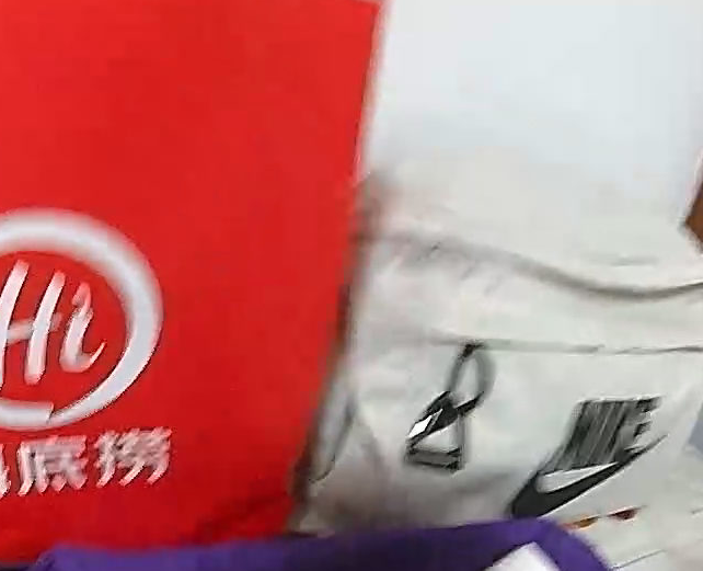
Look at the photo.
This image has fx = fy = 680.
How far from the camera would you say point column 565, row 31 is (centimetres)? The camera is 43.0 centimetres from point column 565, row 31.
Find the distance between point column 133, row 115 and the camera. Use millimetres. 188 millimetres or so.
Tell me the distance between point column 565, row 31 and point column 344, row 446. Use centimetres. Approximately 31.9 centimetres.
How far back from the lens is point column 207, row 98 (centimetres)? 19.5 centimetres or so.
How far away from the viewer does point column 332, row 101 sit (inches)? 8.4 inches or so.
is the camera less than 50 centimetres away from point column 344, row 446 Yep.
